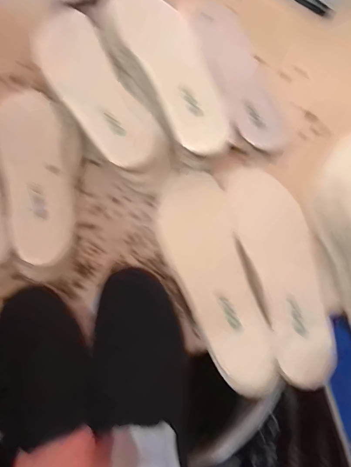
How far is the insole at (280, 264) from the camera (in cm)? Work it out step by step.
Edges: (251, 168), (320, 386)
Physical size ≈ 26.3 cm
Size in the image = √((320 - 251)² + (386 - 168)²) = 229 px
Focal length ≈ 340 px
Distance from the camera = focal length × physical size / size in the image = 340 × 26.3 / 229 = 39.0 cm
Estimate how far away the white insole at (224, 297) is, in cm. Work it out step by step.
Edges: (178, 173), (253, 396)
Physical size ≈ 27.2 cm
Size in the image = √((253 - 178)² + (396 - 173)²) = 235 px
Distance from the camera = focal length × physical size / size in the image = 340 × 27.2 / 235 = 39.4 cm
